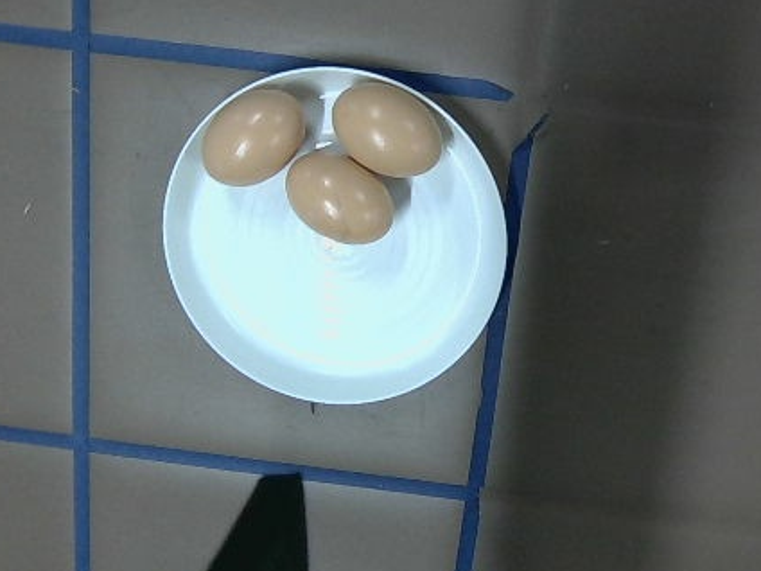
**Question:** Is it a mistake to try to cover the smooth brown egg at x=255, y=133 with a cloth cut exactly to the outline of the plate at x=331, y=322?
**Answer:** no

**Question:** If the smooth brown egg at x=255, y=133 is the target, which direction of camera turn would correct the aim, left or right?
**Answer:** left

**Question:** Which would be harder to squeeze onto a nearly full shelf, the plate at x=331, y=322 or the smooth brown egg at x=255, y=133?
**Answer:** the plate

**Question:** When the smooth brown egg at x=255, y=133 is dragged toward the photo's centre, which side of it leads, left or right?
**Answer:** right

